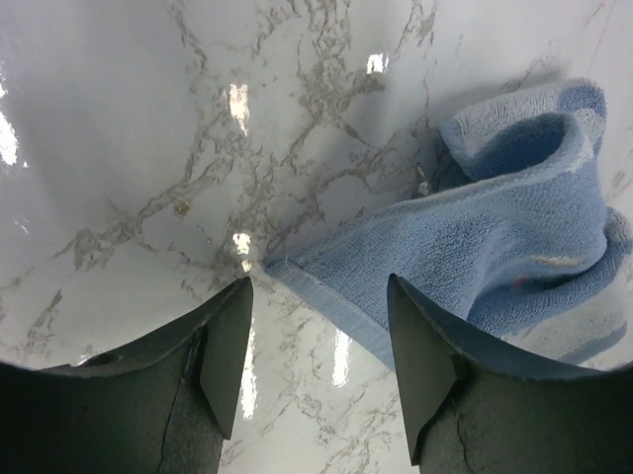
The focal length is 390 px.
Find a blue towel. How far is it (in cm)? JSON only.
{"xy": [508, 249], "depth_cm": 18.4}
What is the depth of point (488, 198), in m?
0.149
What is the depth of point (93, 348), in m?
0.135
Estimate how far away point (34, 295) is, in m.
0.118
